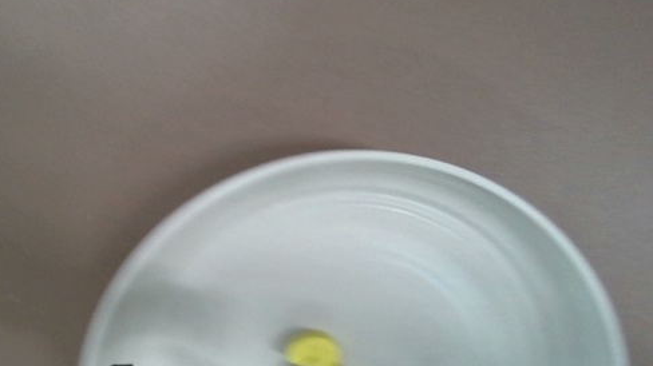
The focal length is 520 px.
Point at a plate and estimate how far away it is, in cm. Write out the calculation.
Pixel: (439, 279)
Endpoints: (86, 338), (621, 338)
Span in pixels = 621 − 86 = 535 px
True span ≈ 20.1 cm
Distance = focal length × true span / span in pixels = 520 × 20.1 / 535 = 19.5 cm
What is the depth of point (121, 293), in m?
0.195
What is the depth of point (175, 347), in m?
0.203
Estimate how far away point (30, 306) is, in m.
0.207
